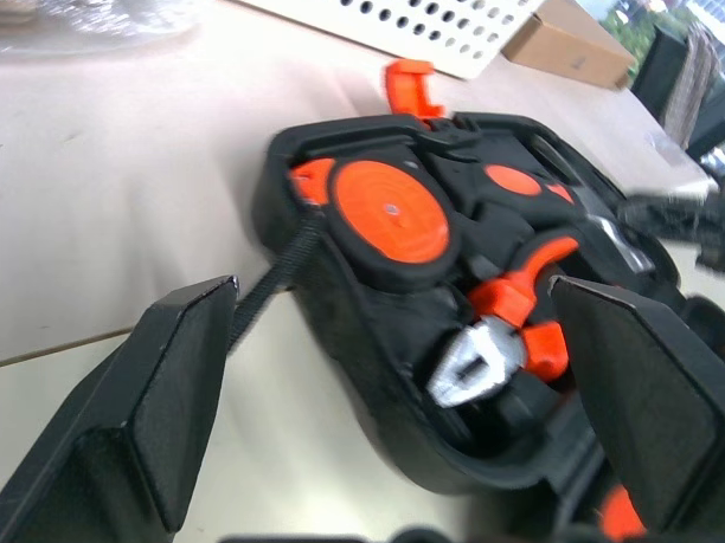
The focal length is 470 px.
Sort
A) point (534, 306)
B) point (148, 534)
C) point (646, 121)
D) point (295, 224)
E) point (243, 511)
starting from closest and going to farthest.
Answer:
point (148, 534) < point (243, 511) < point (295, 224) < point (534, 306) < point (646, 121)

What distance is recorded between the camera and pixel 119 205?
155 mm

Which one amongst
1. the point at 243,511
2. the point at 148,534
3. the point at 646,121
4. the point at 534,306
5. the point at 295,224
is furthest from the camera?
the point at 646,121

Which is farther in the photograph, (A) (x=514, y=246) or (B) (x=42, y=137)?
(A) (x=514, y=246)

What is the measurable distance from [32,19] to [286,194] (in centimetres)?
10.6

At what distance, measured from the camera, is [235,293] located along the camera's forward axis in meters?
0.10

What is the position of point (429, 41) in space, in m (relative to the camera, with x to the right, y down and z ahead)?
(0.045, -0.154, 0.312)

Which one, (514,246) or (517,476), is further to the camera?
(514,246)

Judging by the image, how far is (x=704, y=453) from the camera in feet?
0.20

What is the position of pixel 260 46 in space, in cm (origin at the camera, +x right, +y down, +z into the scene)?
(-5.5, -12.1, 25.0)

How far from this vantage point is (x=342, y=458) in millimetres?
141

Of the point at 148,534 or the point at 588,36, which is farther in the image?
the point at 588,36

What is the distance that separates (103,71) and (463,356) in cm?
17.6

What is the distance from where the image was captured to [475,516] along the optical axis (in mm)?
152

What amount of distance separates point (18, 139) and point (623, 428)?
0.18 metres

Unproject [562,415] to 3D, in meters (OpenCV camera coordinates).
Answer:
(0.067, 0.048, 0.156)

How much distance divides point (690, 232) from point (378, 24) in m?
0.23

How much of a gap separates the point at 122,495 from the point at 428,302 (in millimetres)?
117

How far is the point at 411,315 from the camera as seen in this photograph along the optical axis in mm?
156

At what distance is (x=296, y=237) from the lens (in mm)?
149

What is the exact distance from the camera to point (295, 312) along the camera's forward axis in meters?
0.16

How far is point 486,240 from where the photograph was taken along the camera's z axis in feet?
0.65

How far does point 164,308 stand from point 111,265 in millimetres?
79
